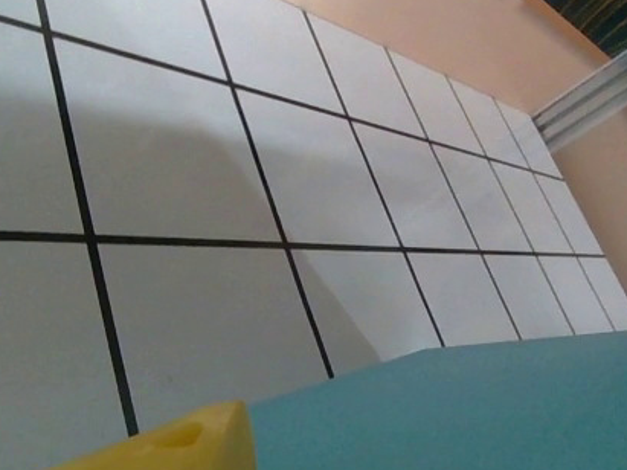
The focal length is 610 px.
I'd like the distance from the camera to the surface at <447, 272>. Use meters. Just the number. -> 0.40
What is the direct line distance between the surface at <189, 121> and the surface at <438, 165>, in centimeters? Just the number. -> 24
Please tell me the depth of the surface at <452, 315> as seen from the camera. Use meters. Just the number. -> 0.37
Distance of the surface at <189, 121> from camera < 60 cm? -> Yes
